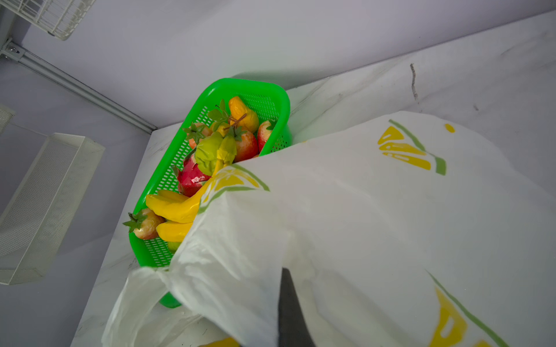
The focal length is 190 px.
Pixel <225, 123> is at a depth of 41.3cm.
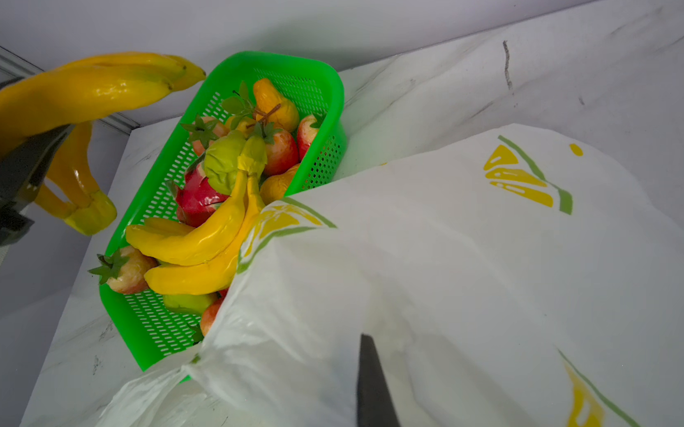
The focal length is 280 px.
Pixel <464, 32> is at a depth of 37.0cm.
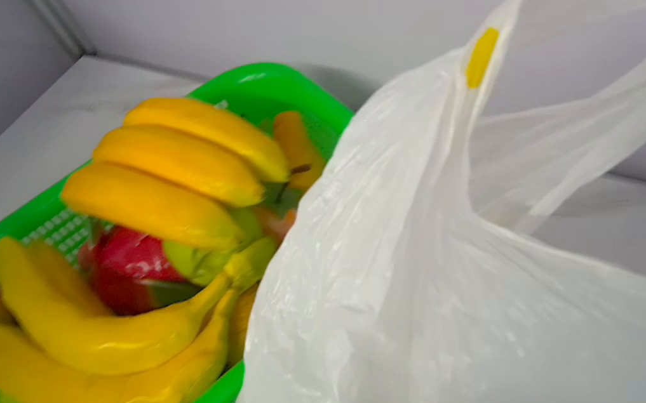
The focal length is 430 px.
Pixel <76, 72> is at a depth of 71.4cm.
